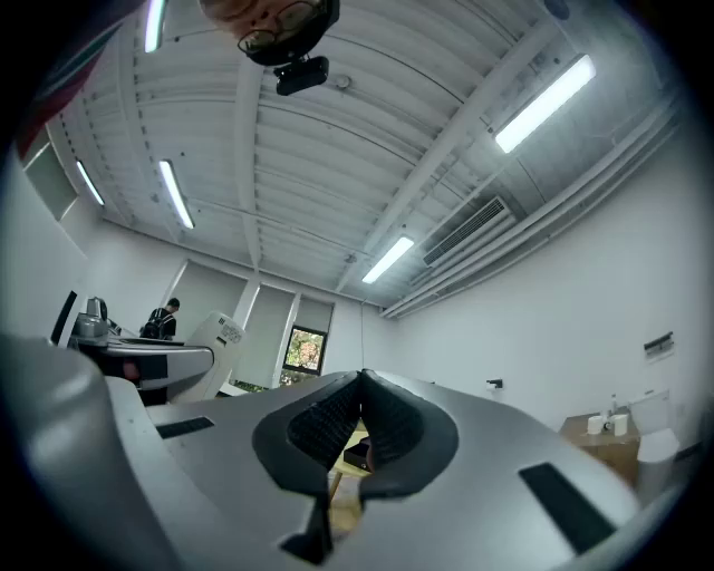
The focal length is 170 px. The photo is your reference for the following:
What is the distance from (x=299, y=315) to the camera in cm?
380.8

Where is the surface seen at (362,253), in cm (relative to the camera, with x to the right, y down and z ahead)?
(5.1, -51.9, 265.5)

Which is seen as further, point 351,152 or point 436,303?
point 436,303

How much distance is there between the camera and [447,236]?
220.8cm

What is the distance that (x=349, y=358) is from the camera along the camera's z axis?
12.074ft

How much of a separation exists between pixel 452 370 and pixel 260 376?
363.0cm

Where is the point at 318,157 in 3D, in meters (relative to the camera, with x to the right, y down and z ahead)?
(-0.462, -1.474, 1.635)

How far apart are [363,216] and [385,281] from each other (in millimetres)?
1748

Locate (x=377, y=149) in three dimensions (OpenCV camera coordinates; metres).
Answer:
(0.201, -1.456, 1.511)

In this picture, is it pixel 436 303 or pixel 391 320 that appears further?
pixel 391 320

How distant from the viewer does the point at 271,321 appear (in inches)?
137.16

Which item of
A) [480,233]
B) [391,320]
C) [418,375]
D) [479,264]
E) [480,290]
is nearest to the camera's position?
[480,233]

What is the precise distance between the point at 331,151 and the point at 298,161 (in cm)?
43.3

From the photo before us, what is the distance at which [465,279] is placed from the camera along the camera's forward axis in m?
2.725

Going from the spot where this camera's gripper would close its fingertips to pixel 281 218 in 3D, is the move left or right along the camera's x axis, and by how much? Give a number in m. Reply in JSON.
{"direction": "left", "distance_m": 1.227}

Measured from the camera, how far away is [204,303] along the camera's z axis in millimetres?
3021

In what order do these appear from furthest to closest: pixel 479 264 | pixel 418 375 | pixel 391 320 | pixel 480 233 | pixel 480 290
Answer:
pixel 391 320 > pixel 418 375 > pixel 480 290 > pixel 479 264 > pixel 480 233

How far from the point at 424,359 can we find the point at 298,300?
306.2 centimetres

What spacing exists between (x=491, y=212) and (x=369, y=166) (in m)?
1.570

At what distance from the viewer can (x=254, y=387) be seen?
279.8 centimetres

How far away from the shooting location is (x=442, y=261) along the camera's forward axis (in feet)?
8.568

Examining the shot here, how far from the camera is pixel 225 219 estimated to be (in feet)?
8.214

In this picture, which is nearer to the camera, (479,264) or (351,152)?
(351,152)

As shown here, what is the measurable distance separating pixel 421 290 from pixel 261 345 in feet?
11.374

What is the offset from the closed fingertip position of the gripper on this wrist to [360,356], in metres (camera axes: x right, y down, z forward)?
(0.056, 1.594, 3.684)

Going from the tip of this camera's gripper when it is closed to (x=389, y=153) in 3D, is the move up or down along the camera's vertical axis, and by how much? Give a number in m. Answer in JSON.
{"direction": "up", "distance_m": 1.482}

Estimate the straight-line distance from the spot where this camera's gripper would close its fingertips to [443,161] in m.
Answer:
2.191
